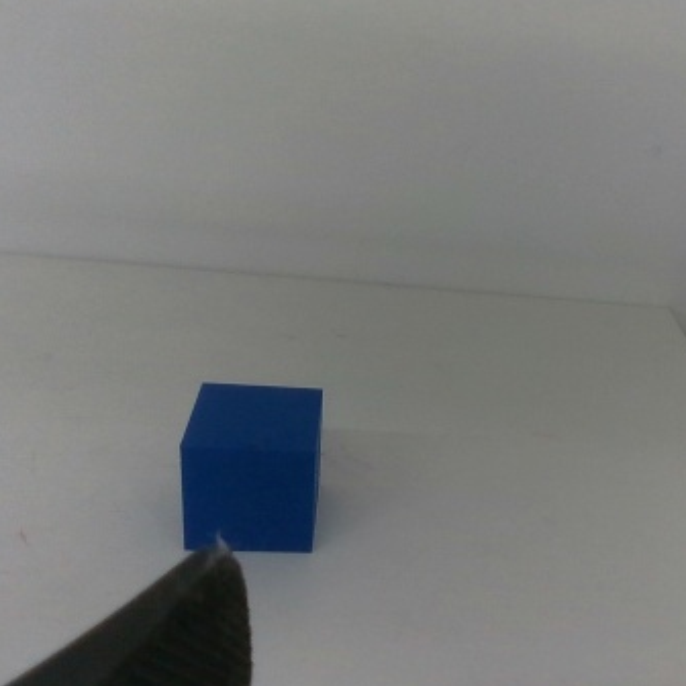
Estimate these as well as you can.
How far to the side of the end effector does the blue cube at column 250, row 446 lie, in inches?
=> 3.8 inches left
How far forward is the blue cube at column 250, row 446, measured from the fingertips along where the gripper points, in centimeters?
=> 22.7 centimeters
